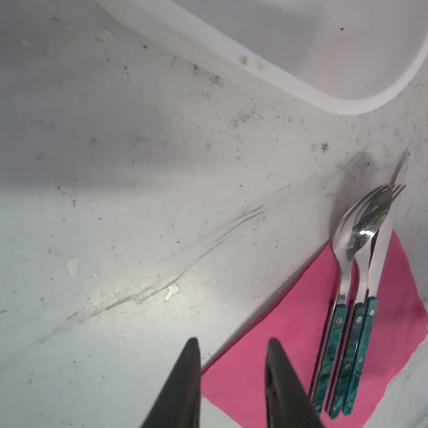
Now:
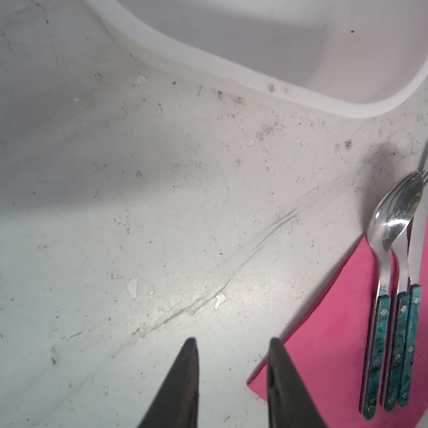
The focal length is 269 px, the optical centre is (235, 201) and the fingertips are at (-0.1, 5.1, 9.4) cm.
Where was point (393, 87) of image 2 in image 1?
[375, 87]
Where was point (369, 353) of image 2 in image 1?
[320, 360]
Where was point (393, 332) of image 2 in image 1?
[346, 341]
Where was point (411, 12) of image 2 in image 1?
[400, 15]
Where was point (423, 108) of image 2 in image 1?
[402, 123]
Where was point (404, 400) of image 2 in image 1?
[349, 409]
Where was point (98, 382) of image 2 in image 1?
[21, 367]
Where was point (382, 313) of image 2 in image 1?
[337, 322]
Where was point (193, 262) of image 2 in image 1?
[146, 247]
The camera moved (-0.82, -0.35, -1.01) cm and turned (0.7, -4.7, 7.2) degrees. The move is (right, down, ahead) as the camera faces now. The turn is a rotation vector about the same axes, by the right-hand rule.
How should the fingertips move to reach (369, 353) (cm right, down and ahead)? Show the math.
In image 1: (320, 360)
Lens distortion: small
Corrected for the turn = (320, 360) rotated by (-0.7, 4.7, -7.2) degrees = (366, 356)
Shift in x = 366 - 369 = -3 px, too small to triangulate
Depth ≈ 23.2 cm
Right of the camera ≈ 11.5 cm
Down from the camera ≈ 12.3 cm
From the fingertips = (right, down, depth) - fingertips = (11.5, 12.3, 23.2) - (-0.1, 5.1, 9.4) = (11.6, 7.2, 13.8) cm
Between the fingers? no
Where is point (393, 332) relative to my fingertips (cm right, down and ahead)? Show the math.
In image 1: (346, 341)
Lens distortion: small
Corrected for the turn = (346, 341) rotated by (-0.7, 4.7, -7.2) degrees = (392, 334)
Shift in y = 334 - 332 = 2 px, too small to triangulate
Depth ≈ 23.6 cm
Right of the camera ≈ 13.9 cm
Down from the camera ≈ 10.8 cm
From the fingertips = (right, down, depth) - fingertips = (13.9, 10.8, 23.6) - (-0.1, 5.1, 9.4) = (14.0, 5.7, 14.2) cm
Between the fingers? no
